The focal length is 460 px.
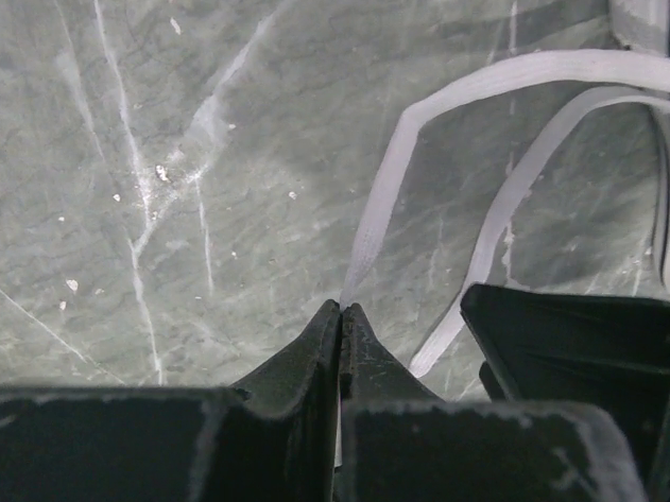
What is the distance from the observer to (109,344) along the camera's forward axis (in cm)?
22.2

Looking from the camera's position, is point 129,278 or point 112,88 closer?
point 112,88

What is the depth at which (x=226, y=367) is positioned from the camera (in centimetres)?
24.5

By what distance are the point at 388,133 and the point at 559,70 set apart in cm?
6.7

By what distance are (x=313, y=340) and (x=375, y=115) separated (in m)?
0.099

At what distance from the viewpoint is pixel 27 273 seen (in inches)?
7.55

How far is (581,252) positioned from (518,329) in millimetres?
95

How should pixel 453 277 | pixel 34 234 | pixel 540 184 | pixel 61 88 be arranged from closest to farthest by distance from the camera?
pixel 61 88 < pixel 34 234 < pixel 540 184 < pixel 453 277

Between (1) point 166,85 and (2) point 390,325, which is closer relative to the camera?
(1) point 166,85

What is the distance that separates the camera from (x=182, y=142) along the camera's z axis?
0.168 meters

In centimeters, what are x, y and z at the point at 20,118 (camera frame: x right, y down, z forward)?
(-10.3, -4.3, 15.5)

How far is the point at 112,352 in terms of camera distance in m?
0.226

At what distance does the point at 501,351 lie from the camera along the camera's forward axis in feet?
0.535

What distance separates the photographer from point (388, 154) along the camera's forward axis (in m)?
0.182

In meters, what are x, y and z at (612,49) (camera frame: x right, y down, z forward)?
(0.106, -0.077, 0.167)

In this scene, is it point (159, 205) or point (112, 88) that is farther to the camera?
point (159, 205)

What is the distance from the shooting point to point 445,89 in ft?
0.553

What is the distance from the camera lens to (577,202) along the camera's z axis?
0.692 ft

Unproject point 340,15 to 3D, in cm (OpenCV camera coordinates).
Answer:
(0.2, -7.7, 14.9)

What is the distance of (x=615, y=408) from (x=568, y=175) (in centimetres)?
10.8

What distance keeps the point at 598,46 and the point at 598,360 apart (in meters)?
0.116

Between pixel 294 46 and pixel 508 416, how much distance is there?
147 mm

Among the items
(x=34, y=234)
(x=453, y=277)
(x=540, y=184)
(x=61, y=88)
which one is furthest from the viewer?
(x=453, y=277)
